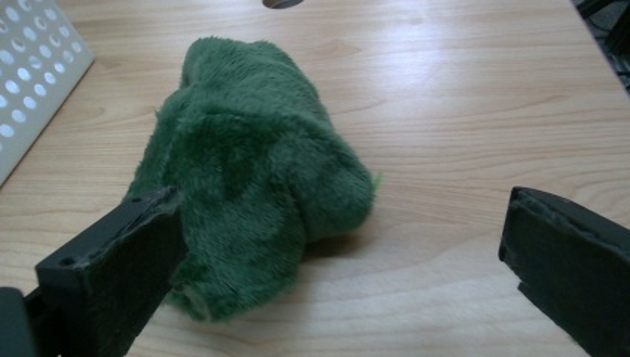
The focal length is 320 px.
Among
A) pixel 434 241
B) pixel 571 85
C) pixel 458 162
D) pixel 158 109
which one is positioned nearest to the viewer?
pixel 434 241

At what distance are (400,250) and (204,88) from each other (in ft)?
0.399

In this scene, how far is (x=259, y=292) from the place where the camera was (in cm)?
12.9

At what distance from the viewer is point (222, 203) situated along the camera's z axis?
126 mm

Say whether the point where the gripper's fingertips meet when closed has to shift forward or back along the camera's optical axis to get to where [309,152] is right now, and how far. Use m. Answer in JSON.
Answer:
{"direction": "forward", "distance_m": 0.022}

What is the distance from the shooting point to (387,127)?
8.36 inches

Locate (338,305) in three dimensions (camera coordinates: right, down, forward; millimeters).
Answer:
(11, 61, 155)

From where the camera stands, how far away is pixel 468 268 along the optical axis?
0.509 feet

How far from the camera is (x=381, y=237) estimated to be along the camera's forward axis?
0.171m

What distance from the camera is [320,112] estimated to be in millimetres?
162

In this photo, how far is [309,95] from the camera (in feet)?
0.519

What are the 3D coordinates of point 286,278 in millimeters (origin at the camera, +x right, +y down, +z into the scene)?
(-12, 43, 138)

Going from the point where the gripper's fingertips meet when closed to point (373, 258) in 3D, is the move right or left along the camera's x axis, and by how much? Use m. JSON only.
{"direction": "right", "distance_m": 0.021}

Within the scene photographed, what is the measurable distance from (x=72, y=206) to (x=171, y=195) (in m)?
0.182

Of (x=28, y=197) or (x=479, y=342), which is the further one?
(x=28, y=197)

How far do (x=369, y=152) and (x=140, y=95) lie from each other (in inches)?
7.97

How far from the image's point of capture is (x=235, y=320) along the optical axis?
0.157 meters

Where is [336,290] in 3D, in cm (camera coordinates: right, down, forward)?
(1.1, 5.5, 15.8)

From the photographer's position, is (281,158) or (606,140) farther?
(606,140)

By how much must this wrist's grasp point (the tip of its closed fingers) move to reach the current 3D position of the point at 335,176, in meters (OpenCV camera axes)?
(0.000, -0.007, 0.029)

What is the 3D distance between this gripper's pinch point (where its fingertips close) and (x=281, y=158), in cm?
3.0

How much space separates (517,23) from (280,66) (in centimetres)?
21.4

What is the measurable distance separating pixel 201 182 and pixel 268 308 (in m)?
0.073

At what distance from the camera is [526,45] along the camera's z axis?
0.781 ft

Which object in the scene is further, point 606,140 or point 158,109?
point 158,109

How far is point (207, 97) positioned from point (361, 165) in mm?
74

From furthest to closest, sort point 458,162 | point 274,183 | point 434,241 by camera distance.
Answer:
1. point 458,162
2. point 434,241
3. point 274,183
